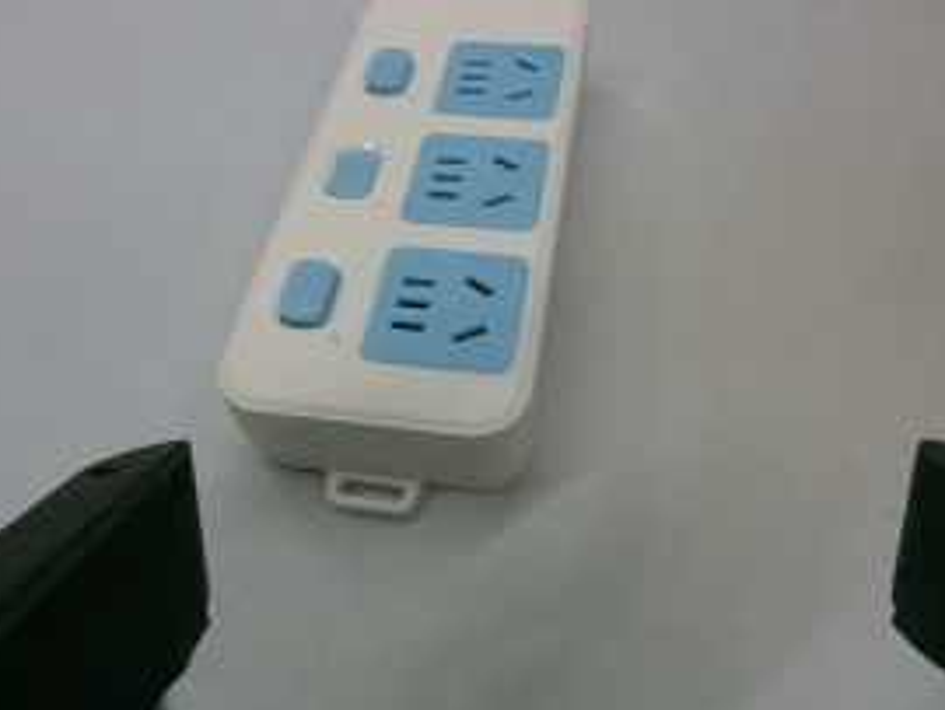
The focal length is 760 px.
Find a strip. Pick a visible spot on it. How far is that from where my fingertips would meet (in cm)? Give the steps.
Where the fingertips would meet: at (555, 467), depth ≈ 11.4 cm
Strip: at (407, 260), depth ≈ 18.8 cm
Forward = object depth − fingertip depth = 18.8 − 11.4 = 7.4 cm
Right of the fingertips ≈ -3.0 cm
Down from the fingertips ≈ -4.6 cm
Distance = √(forward² + right² + down²) = √(7.4² + (-3.0)² + (-4.6)²) = 9.2 cm
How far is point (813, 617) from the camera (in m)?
0.165
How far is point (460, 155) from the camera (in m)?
0.206
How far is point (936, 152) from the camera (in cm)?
24.1
